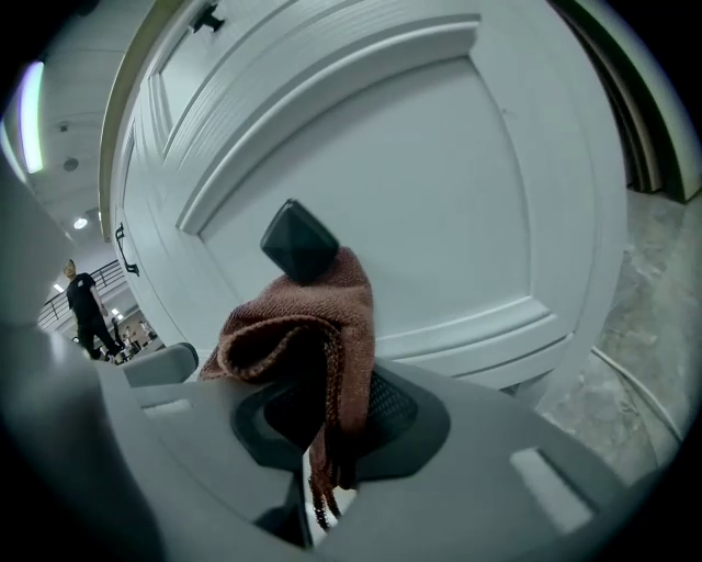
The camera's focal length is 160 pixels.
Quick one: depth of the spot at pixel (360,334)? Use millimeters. 84 mm.
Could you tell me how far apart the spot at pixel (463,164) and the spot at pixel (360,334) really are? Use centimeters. 10.6 cm.
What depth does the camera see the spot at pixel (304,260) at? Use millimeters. 94 mm.
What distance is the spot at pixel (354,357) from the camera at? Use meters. 0.082 m.
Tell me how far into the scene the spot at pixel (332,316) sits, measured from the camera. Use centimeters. 8.4 cm.
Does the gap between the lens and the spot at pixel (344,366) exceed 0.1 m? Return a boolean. False
